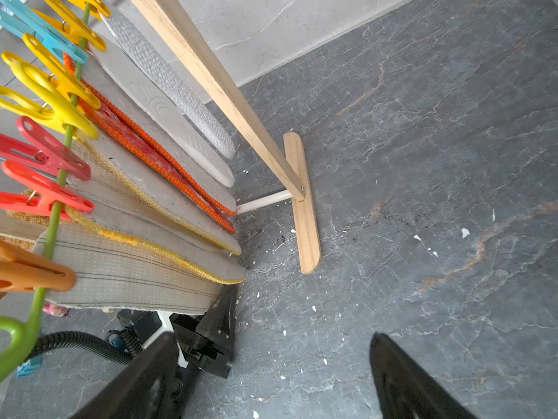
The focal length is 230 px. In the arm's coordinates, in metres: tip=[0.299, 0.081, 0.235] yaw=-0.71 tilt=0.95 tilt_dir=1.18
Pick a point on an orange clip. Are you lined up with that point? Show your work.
Orange clip: pixel (24, 272)
Going straight down, the gripper lands at: (353, 330)
Gap right in the picture ≈ -0.126 m
Gap up in the picture ≈ 0.027 m
Picture right, in the arm's axes = (cos(yaw), sin(yaw)) = (cos(-0.71), sin(-0.71)) = (0.758, -0.652)
Picture up, in the arm's axes = (-sin(yaw), cos(yaw)) = (0.652, 0.758)
Move = gap right × picture right + gap up × picture up = -0.126 × (0.758, -0.652) + 0.027 × (0.652, 0.758) = (-0.078, 0.103) m
New position = tip + move = (0.299, 0.081) + (-0.078, 0.103) = (0.221, 0.184) m
Length of the move = √((-0.078)² + 0.103²) = 0.129 m
Lined up (within 0.02 m)? 0.129 ≥ 0.02, so no
